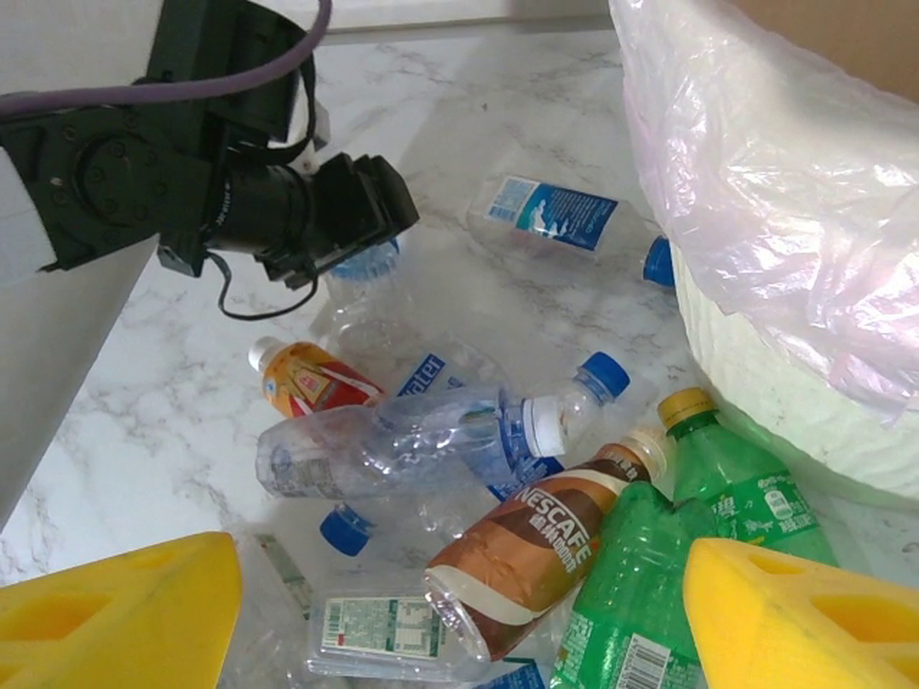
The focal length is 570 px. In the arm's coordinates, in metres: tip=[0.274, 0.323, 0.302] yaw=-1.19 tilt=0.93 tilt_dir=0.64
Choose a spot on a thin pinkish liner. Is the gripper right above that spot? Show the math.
Thin pinkish liner: pixel (776, 187)
Spot straight below the gripper: (604, 605)
Gap right in the picture ~ 0.060 m
Gap up in the picture ~ 0.063 m
Picture right, in the arm's axes = (cos(yaw), sin(yaw)) = (cos(-1.19), sin(-1.19)) = (0.372, -0.928)
Picture up, in the arm's axes = (-sin(yaw), cos(yaw)) = (0.928, 0.372)
Move = gap right * picture right + gap up * picture up = 0.060 * (0.372, -0.928) + 0.063 * (0.928, 0.372) = (0.081, -0.032) m
New position = tip + move = (0.274, 0.323) + (0.081, -0.032) = (0.355, 0.291) m
Distance to move = sqrt(0.081**2 + (-0.032)**2) = 0.087 m
Lined up (within 0.02 m)? 0.087 >= 0.02, so no
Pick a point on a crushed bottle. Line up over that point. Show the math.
Crushed bottle: pixel (418, 438)
Spot straight below the gripper: (604, 605)
Gap right in the picture ~ -0.089 m
Gap up in the picture ~ 0.083 m
Picture right, in the arm's axes = (cos(yaw), sin(yaw)) = (cos(-1.19), sin(-1.19)) = (0.372, -0.928)
Picture up, in the arm's axes = (-sin(yaw), cos(yaw)) = (0.928, 0.372)
Move = gap right * picture right + gap up * picture up = -0.089 * (0.372, -0.928) + 0.083 * (0.928, 0.372) = (0.044, 0.113) m
New position = tip + move = (0.274, 0.323) + (0.044, 0.113) = (0.318, 0.436) m
Distance to move = sqrt(0.044**2 + 0.113**2) = 0.121 m
Lined up before moving (within 0.02 m)? 0.121 >= 0.02, so no
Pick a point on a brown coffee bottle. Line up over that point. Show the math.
Brown coffee bottle: pixel (539, 553)
Spot straight below the gripper: (604, 605)
Gap right in the picture ~ -0.030 m
Gap up in the picture ~ 0.024 m
Picture right, in the arm's axes = (cos(yaw), sin(yaw)) = (cos(-1.19), sin(-1.19)) = (0.372, -0.928)
Picture up, in the arm's axes = (-sin(yaw), cos(yaw)) = (0.928, 0.372)
Move = gap right * picture right + gap up * picture up = -0.030 * (0.372, -0.928) + 0.024 * (0.928, 0.372) = (0.011, 0.037) m
New position = tip + move = (0.274, 0.323) + (0.011, 0.037) = (0.285, 0.360) m
Distance to move = sqrt(0.011**2 + 0.037**2) = 0.039 m
Lined up before moving (within 0.02 m)? 0.039 >= 0.02, so no
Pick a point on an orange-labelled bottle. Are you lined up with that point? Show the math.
Orange-labelled bottle: pixel (309, 381)
Spot straight below the gripper: (604, 605)
Gap right in the picture ~ -0.195 m
Gap up in the picture ~ 0.148 m
Picture right, in the arm's axes = (cos(yaw), sin(yaw)) = (cos(-1.19), sin(-1.19)) = (0.372, -0.928)
Picture up, in the arm's axes = (-sin(yaw), cos(yaw)) = (0.928, 0.372)
Move = gap right * picture right + gap up * picture up = -0.195 * (0.372, -0.928) + 0.148 * (0.928, 0.372) = (0.065, 0.236) m
New position = tip + move = (0.274, 0.323) + (0.065, 0.236) = (0.339, 0.559) m
Distance to move = sqrt(0.065**2 + 0.236**2) = 0.245 m
Lined up (within 0.02 m)? 0.245 >= 0.02, so no
